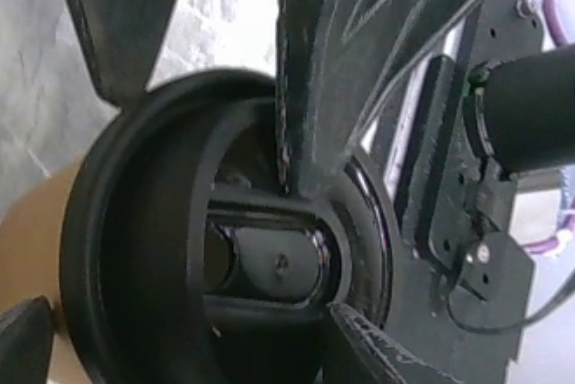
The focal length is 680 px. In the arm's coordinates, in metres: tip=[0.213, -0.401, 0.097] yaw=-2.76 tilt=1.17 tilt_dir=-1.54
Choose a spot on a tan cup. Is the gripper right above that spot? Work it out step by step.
Tan cup: at (21, 259)
Where the gripper would land: (183, 317)
Error right in the image: about -0.021 m
Error up in the image: about 0.014 m
Image right, in the arm's axes = (cos(yaw), sin(yaw)) = (cos(-2.76), sin(-2.76)) = (-0.928, -0.372)
Image up, in the arm's axes = (-sin(yaw), cos(yaw)) = (0.372, -0.928)
Move = error right * image right + error up * image up = -0.021 * (-0.928, -0.372) + 0.014 * (0.372, -0.928) = (0.025, -0.005) m
Goal = tip + move = (0.213, -0.401) + (0.025, -0.005) = (0.238, -0.406) m
Length of the move = sqrt(0.025^2 + (-0.005)^2) = 0.025 m
Lined up (within 0.02 m)? 0.025 >= 0.02, so no
